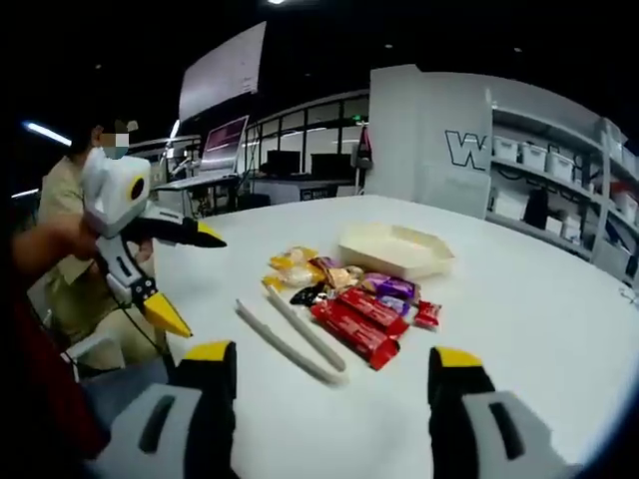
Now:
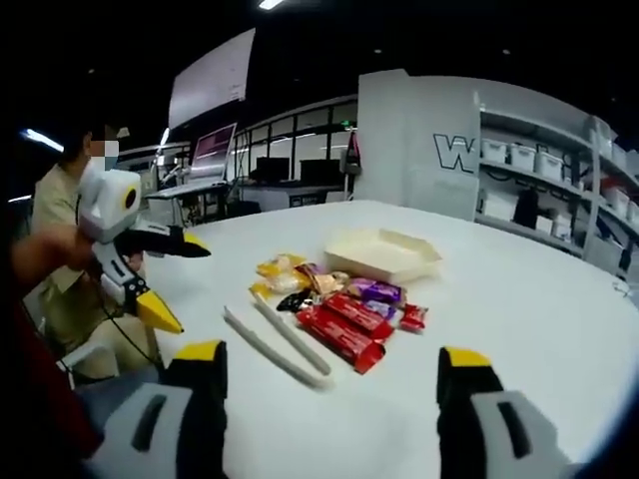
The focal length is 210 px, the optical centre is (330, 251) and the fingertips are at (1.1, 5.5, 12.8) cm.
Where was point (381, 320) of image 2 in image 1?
[396, 316]
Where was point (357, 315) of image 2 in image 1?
[372, 310]
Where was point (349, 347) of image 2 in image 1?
[365, 343]
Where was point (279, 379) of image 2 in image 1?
[293, 374]
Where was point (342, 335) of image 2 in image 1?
[358, 331]
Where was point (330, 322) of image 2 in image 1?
[345, 317]
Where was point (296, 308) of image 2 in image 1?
[309, 302]
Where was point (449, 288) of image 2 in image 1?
[461, 286]
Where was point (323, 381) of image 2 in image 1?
[338, 377]
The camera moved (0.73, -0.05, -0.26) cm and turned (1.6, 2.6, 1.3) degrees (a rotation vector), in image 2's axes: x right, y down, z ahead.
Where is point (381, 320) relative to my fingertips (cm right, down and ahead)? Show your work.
Match in image 1: (396, 316)
Lens distortion: small
Without the rotation = (396, 316) rotated by (-1.6, -2.6, -1.3) degrees = (388, 320)
Shift in x = 388 - 381 = 7 px, too small to triangulate
Depth by eye ~ 20.4 cm
Right of the camera ~ 5.3 cm
Down from the camera ~ 7.2 cm
Offset = (right, down, depth) - fingertips = (5.3, 7.2, 20.4) - (1.1, 5.5, 12.8) = (4.2, 1.7, 7.6) cm
Would the fingertips close on that exact spot? no
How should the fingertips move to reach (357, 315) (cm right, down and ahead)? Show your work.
Match in image 1: (372, 310)
Lens distortion: small
Without the rotation = (372, 310) rotated by (-1.6, -2.6, -1.3) degrees = (364, 315)
Shift in x = 364 - 357 = 7 px, too small to triangulate
Depth by eye ~ 21.2 cm
Right of the camera ~ 2.9 cm
Down from the camera ~ 6.8 cm
Offset = (right, down, depth) - fingertips = (2.9, 6.8, 21.2) - (1.1, 5.5, 12.8) = (1.8, 1.3, 8.4) cm
Would the fingertips close on that exact spot? no
